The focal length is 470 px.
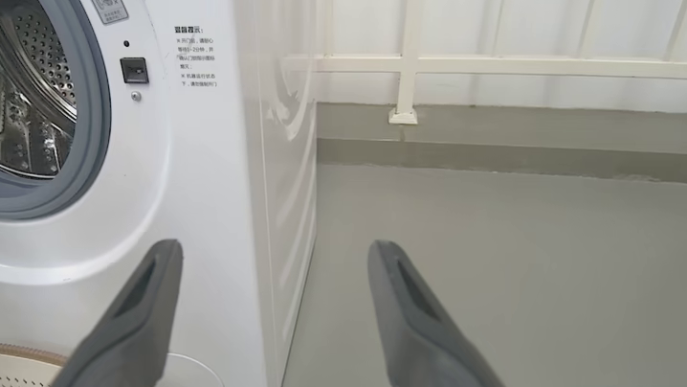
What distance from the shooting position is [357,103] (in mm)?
1377

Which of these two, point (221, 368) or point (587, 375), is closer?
point (221, 368)

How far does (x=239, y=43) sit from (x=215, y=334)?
1.020ft

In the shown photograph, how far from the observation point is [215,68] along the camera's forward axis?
13.43 inches

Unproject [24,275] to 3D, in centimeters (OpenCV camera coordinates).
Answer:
(-36.4, 9.6, 49.3)

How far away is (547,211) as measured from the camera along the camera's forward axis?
3.477 feet

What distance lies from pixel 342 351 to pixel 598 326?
38.6 cm

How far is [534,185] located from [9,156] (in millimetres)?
1041

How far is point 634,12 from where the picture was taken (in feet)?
3.75

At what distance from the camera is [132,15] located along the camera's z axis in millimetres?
339

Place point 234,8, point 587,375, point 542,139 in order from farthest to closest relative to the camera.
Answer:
point 542,139 → point 587,375 → point 234,8

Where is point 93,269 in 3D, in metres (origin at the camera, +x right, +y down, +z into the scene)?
(-0.264, 0.082, 0.469)

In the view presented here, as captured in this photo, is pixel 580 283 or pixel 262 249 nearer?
pixel 262 249

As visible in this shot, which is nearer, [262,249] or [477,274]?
[262,249]

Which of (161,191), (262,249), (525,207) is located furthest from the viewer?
(525,207)

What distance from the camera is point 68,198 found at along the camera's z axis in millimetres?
440

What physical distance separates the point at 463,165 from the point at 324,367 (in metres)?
0.69

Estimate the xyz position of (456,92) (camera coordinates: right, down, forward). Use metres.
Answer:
(0.303, -0.278, 1.375)

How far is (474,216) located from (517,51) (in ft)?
1.47

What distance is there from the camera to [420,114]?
134.5cm

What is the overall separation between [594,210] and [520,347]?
1.483 ft

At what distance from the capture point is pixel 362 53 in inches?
48.08

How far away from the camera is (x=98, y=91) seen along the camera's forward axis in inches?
14.74
